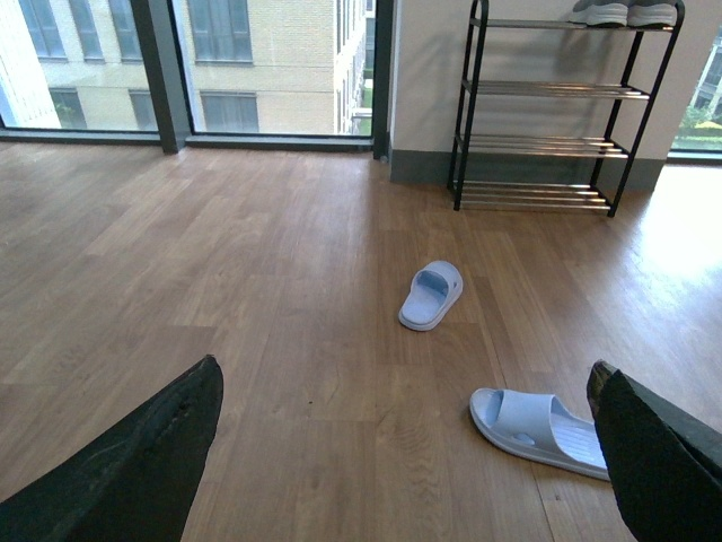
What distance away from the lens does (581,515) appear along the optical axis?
0.583 m

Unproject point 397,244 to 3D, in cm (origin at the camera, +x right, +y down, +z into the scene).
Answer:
(10.0, -8.9, 122.0)

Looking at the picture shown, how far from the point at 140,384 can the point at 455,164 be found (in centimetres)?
117.2

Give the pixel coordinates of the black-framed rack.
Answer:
(543, 87)

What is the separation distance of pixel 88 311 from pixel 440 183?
1.156 m

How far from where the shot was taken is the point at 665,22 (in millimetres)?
1106

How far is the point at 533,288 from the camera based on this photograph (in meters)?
1.042

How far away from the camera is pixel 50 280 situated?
41.00 inches

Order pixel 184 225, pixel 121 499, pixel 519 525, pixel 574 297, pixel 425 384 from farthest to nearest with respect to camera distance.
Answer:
1. pixel 184 225
2. pixel 574 297
3. pixel 425 384
4. pixel 519 525
5. pixel 121 499

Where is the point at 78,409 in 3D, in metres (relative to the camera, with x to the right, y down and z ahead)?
(-0.445, 0.208, 0.703)

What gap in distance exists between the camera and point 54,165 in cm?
174.3

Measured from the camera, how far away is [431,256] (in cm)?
116.1

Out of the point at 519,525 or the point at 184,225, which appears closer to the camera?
the point at 519,525

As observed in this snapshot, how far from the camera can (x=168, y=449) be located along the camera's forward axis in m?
0.077

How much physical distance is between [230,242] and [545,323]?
81.0cm

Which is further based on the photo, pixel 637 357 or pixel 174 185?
pixel 174 185

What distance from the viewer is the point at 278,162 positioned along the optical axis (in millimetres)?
1804

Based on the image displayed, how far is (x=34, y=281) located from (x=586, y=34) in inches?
62.46
